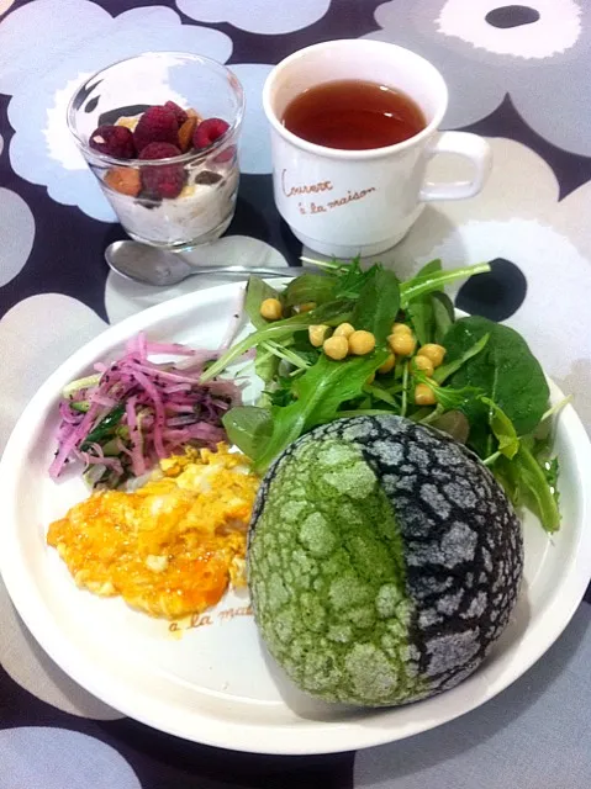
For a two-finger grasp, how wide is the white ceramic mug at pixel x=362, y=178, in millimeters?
around 96 mm

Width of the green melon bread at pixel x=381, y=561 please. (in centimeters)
around 10.0 cm

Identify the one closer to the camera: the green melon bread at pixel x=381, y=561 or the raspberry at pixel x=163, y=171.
the green melon bread

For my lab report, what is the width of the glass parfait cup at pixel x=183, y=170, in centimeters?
around 7.5 cm

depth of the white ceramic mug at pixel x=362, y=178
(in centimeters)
around 46.5 cm

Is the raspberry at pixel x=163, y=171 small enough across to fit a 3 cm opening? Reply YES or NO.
YES

